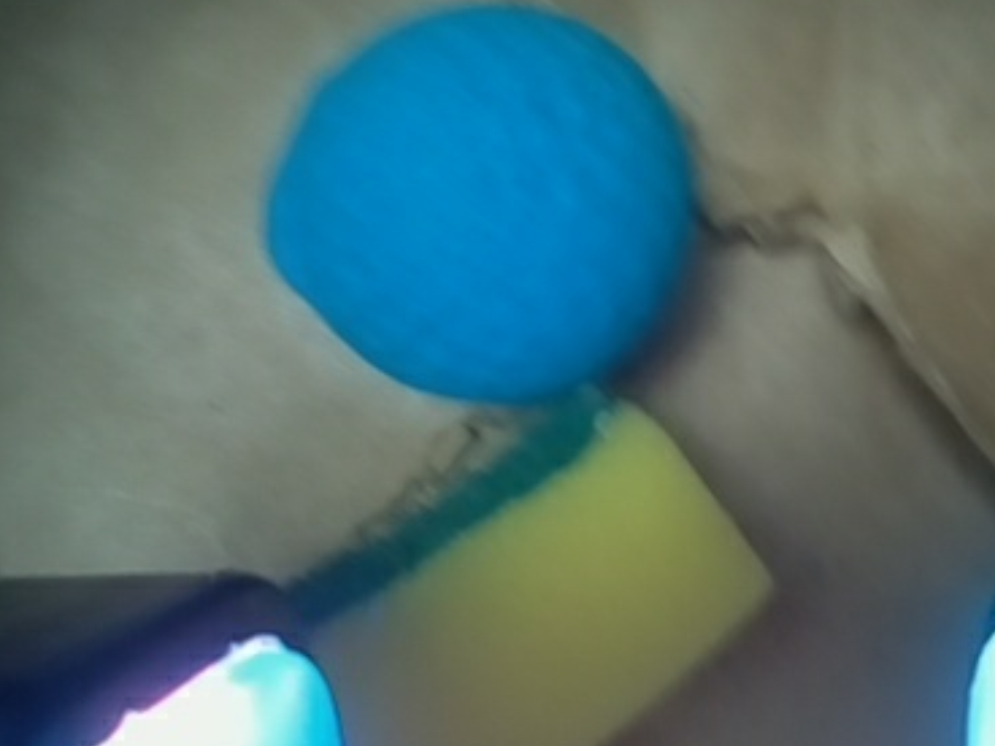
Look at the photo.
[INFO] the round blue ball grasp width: 3.9 cm
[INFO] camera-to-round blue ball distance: 8.1 cm
